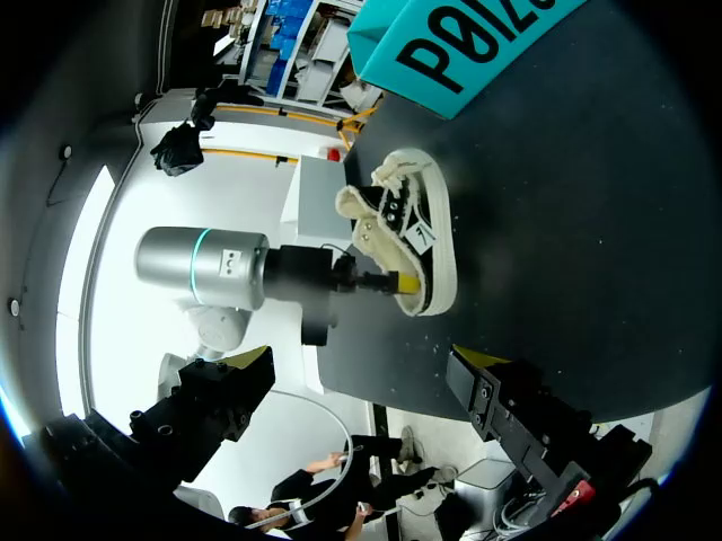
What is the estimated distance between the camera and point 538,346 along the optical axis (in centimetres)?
17.5

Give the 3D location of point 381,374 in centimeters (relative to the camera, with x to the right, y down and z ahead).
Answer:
(3.8, 20.9, 43.1)

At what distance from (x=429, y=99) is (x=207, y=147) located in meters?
2.468

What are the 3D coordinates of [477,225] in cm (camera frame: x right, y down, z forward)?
(13.9, -5.0, 26.0)

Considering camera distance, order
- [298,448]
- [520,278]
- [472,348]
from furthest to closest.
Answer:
[298,448]
[472,348]
[520,278]

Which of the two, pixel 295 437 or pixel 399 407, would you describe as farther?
pixel 295 437

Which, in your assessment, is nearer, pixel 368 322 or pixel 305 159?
pixel 368 322

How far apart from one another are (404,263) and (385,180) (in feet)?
0.374

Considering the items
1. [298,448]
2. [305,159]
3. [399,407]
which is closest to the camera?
[399,407]

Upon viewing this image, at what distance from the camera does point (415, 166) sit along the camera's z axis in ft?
0.989

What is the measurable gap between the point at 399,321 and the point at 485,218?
0.223 metres

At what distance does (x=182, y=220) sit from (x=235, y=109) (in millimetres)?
1081

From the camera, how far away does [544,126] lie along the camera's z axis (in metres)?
0.162

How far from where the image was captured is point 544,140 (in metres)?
0.166

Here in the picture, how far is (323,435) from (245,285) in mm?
1781

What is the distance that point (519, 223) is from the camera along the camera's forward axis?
0.207m

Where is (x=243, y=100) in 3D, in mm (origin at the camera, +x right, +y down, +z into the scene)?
(-1060, -1486, 1539)

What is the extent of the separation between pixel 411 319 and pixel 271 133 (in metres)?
2.316

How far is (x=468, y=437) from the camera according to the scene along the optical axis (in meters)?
0.905

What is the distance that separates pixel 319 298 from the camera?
0.834ft

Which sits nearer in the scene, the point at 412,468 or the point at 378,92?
the point at 412,468

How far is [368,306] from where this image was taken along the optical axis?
49.8cm

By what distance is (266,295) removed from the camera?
25.1 cm
